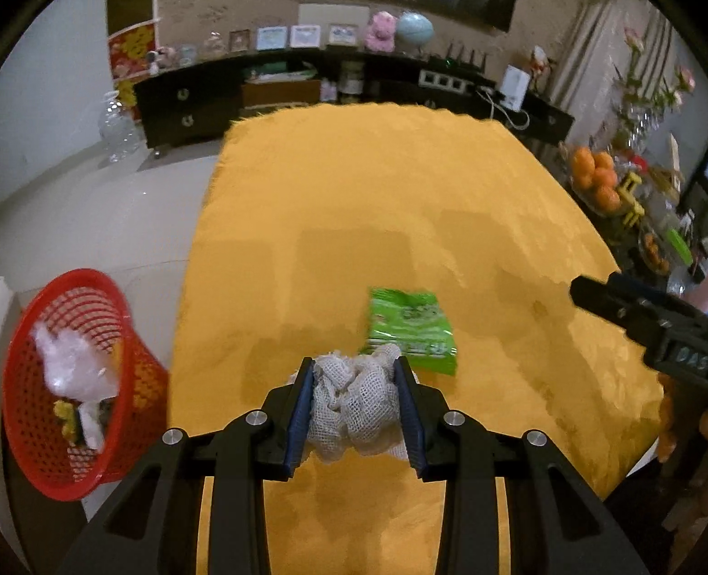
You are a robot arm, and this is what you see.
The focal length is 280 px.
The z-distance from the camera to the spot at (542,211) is 12.5 inches.
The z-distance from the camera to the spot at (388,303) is 7.4 inches.
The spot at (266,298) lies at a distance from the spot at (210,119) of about 48.5 inches.
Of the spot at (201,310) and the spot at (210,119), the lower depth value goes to the spot at (201,310).
